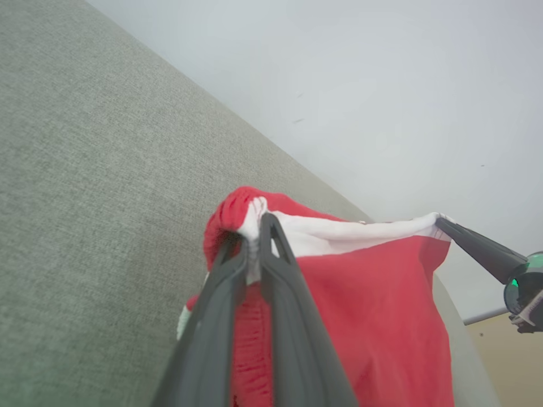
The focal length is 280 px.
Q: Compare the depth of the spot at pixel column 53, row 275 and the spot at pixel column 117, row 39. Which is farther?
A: The spot at pixel column 117, row 39
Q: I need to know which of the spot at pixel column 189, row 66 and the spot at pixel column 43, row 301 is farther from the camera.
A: The spot at pixel column 189, row 66
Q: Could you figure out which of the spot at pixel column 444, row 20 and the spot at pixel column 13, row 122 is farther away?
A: The spot at pixel column 444, row 20
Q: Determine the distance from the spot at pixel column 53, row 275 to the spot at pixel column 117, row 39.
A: 0.230 m
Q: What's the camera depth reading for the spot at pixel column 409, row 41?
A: 0.442 m
